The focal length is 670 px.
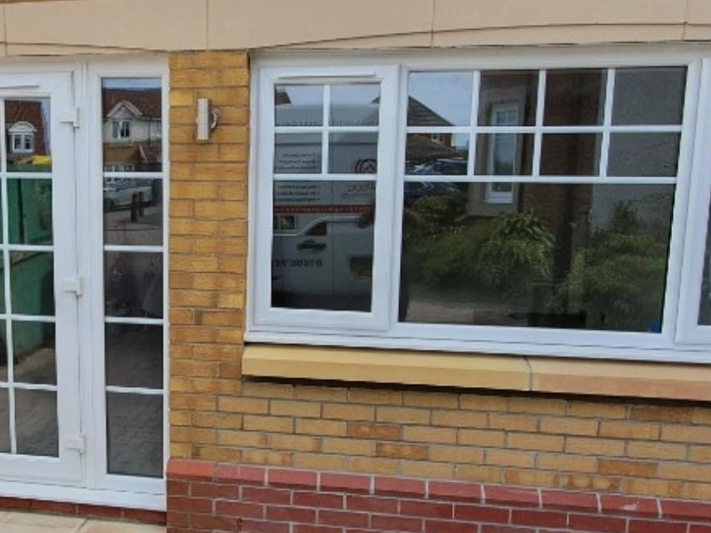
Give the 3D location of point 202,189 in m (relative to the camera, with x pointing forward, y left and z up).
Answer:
(2.77, 0.67, 0.33)

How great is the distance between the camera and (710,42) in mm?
2804

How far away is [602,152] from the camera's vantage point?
2.92 meters

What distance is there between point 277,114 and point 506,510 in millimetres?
1905

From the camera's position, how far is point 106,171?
289 cm

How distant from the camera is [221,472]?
2.92 meters

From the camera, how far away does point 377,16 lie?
2.69 m

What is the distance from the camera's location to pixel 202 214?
2.79 m

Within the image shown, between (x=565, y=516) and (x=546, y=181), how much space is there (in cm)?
137

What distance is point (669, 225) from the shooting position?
298 centimetres

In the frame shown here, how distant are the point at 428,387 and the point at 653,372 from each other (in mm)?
867

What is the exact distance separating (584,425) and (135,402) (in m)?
1.95

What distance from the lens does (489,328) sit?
119 inches

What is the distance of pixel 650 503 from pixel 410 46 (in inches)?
81.7

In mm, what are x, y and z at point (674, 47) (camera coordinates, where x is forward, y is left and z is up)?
(2824, -1173, 842)

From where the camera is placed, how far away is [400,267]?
2969 mm

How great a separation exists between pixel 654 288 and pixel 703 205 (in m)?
0.37

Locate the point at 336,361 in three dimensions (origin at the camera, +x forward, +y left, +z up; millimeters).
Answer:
(2864, 104, -399)
